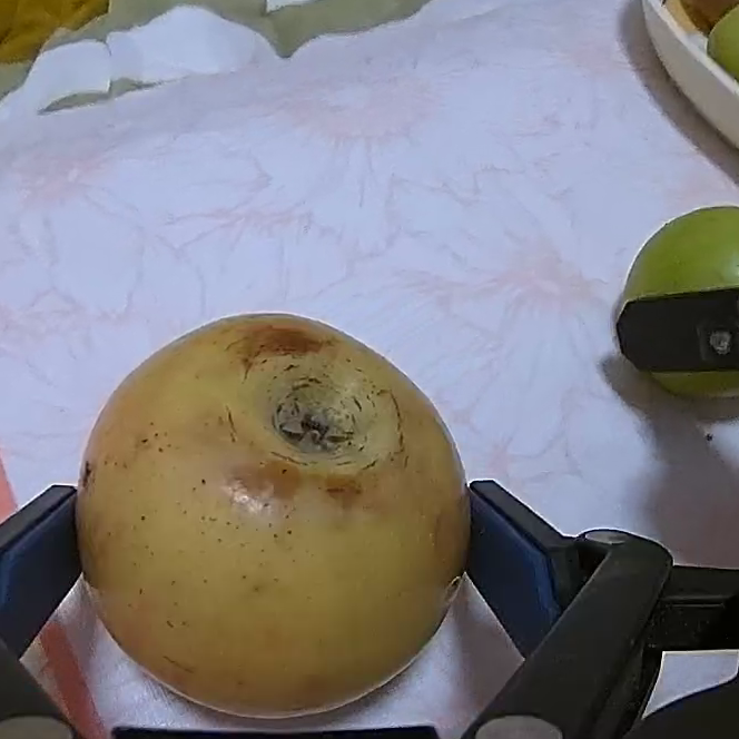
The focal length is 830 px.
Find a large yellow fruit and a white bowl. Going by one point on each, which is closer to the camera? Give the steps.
Large yellow fruit: pixel (271, 501), depth ≈ 11.3 cm
White bowl: pixel (728, 105), depth ≈ 25.3 cm
Compare the depths: 11.3 < 25.3
Closer: large yellow fruit
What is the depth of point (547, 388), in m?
0.21
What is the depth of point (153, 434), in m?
0.12
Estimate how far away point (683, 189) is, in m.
0.26
